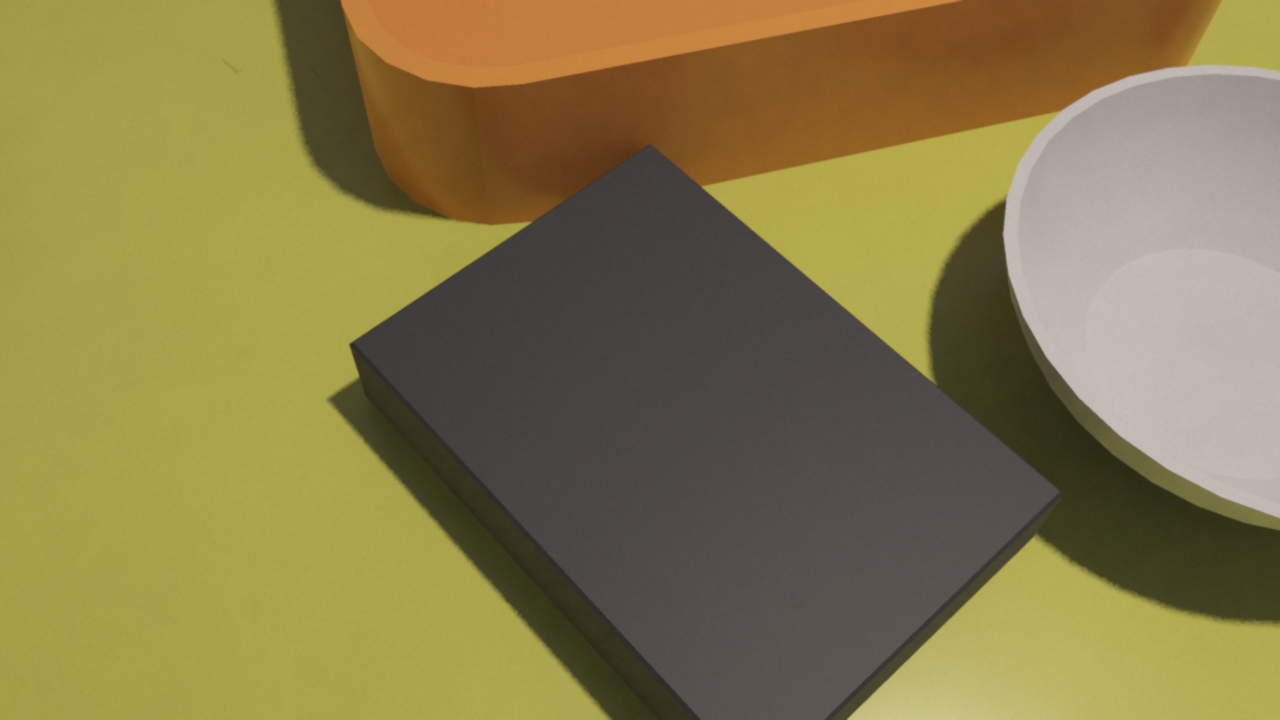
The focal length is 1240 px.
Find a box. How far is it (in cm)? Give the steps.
Pixel: (701, 452)
Endpoints: (540, 588), (834, 300)
Apparent size = sqrt((834 - 540)^2 + (588 - 300)^2) = 412 px
Actual size: about 9.1 cm
Distance = focal length * actual size / apparent size = 1240 * 9.1 / 412 = 27.4 cm
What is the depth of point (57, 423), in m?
0.284
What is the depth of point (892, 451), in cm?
25.8
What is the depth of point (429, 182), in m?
0.310
